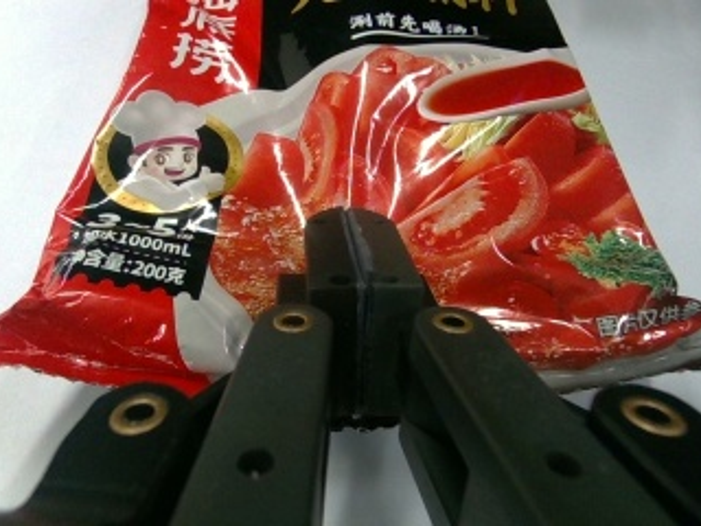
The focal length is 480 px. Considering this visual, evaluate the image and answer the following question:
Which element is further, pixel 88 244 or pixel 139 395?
pixel 88 244

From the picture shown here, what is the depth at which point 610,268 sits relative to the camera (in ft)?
0.307

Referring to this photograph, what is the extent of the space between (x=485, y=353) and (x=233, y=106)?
105mm

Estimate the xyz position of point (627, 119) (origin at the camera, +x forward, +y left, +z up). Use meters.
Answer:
(0.180, -0.100, 0.052)

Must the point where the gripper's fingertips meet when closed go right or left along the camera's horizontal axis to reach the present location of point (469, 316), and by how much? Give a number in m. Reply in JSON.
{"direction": "right", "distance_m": 0.018}

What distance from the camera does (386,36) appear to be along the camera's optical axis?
14.7 cm

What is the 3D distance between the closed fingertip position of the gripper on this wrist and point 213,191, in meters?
0.042

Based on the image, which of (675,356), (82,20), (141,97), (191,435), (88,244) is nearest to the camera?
(191,435)

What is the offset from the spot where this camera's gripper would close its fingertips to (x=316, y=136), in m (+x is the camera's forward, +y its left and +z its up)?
(0.015, 0.010, 0.036)

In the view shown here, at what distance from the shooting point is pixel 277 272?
0.332ft

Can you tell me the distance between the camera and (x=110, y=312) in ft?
0.333

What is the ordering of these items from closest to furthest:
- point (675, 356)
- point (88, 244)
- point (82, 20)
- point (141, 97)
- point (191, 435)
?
1. point (191, 435)
2. point (675, 356)
3. point (88, 244)
4. point (141, 97)
5. point (82, 20)

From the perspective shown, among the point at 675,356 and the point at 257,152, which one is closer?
the point at 675,356

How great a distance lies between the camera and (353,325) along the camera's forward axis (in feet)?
0.271

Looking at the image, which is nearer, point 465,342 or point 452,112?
point 465,342

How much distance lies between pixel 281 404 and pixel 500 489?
0.027 metres

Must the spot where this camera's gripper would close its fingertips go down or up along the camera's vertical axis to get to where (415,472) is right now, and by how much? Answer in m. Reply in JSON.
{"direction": "down", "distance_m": 0.034}

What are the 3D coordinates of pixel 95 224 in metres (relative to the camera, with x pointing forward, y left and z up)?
(0.113, 0.063, 0.010)

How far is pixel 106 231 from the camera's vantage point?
112 millimetres

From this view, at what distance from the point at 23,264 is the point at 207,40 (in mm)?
92

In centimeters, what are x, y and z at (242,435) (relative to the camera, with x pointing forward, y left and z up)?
(5.4, 1.3, -2.0)

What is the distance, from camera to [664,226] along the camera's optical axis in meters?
0.152

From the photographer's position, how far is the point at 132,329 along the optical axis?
3.67 inches

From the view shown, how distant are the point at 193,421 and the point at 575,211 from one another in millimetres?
94

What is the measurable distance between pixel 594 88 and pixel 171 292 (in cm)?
17.6

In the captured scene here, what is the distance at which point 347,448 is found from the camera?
0.369 ft

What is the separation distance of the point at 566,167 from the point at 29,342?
0.130m
